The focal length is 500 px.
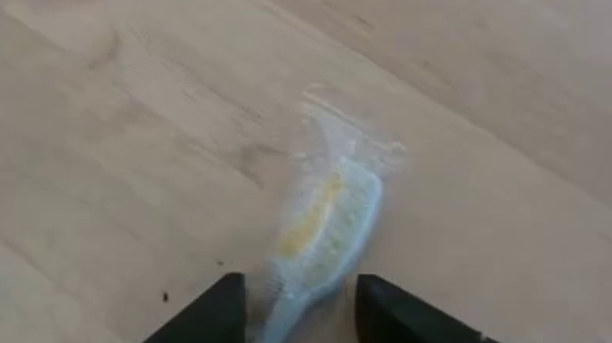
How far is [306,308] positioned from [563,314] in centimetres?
5.6

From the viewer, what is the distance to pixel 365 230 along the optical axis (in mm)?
112

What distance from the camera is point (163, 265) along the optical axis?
4.04 inches

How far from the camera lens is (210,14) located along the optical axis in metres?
0.127

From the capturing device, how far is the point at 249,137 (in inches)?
4.57

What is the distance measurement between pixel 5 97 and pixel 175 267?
0.191ft

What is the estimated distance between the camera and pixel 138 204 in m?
0.107

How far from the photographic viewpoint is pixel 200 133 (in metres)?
0.115

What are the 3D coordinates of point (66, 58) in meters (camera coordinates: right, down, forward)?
(-0.058, -0.028, 0.117)

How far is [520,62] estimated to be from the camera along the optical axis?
0.134 m

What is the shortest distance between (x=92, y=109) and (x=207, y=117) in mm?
27

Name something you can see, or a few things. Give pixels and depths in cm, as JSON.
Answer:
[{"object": "wrapped toothbrush", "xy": [318, 230], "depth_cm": 11.0}]

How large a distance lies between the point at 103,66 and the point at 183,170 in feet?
0.111

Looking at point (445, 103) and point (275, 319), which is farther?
point (445, 103)

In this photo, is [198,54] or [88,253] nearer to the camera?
[88,253]

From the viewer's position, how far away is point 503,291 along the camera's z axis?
111 mm

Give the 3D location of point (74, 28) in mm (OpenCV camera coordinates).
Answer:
(-58, -36, 120)
